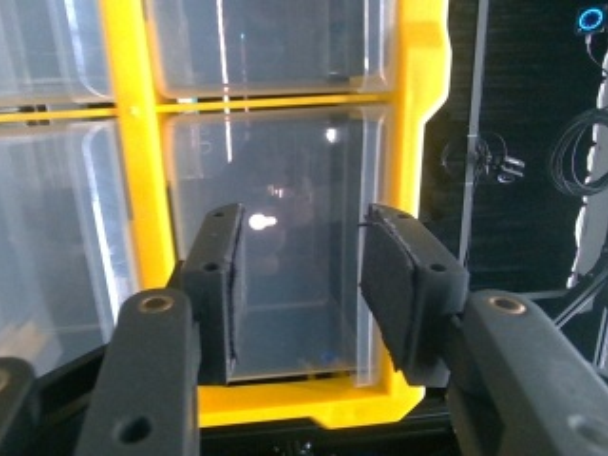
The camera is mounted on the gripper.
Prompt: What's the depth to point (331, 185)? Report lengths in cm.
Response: 15.8 centimeters.

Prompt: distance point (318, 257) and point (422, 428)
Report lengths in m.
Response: 1.269 meters.

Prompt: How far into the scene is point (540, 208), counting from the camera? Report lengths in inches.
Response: 86.9 inches.

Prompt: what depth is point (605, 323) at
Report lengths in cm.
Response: 129.7 centimeters.

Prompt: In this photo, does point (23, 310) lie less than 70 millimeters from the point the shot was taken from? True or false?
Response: False.

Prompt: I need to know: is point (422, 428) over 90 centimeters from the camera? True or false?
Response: True.

